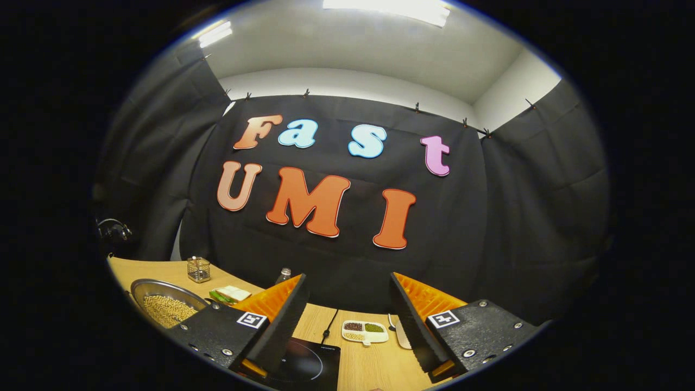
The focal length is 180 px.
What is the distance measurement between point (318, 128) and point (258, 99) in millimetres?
746

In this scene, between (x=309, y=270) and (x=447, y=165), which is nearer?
(x=309, y=270)

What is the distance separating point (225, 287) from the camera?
1.538 feet

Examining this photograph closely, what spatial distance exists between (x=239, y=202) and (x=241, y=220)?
105 mm

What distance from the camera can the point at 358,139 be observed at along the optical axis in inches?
34.80

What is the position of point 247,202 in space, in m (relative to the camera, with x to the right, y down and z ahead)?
(-0.530, 0.016, 0.798)

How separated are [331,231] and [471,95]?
310.6 centimetres

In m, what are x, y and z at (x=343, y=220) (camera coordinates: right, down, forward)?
(-0.031, 0.109, 0.792)

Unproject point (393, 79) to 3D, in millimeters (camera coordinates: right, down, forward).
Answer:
(693, -2167, 2079)

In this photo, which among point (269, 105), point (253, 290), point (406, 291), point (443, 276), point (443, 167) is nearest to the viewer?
point (406, 291)

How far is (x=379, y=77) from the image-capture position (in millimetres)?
2070

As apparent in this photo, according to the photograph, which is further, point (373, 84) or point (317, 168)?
point (373, 84)

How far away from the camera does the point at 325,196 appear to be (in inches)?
31.73

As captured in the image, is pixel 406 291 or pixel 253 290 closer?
pixel 406 291

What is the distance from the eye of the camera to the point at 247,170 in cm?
82.2

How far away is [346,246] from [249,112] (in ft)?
4.045

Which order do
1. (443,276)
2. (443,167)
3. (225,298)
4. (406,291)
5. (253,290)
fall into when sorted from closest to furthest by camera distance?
(406,291), (225,298), (253,290), (443,276), (443,167)

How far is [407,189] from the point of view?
2.705ft

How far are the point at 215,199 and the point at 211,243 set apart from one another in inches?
11.94

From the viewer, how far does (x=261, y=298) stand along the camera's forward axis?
0.091 m

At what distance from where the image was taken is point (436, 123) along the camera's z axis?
38.35 inches

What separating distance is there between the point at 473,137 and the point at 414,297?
133.2cm

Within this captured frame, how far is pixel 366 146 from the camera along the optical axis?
870 mm
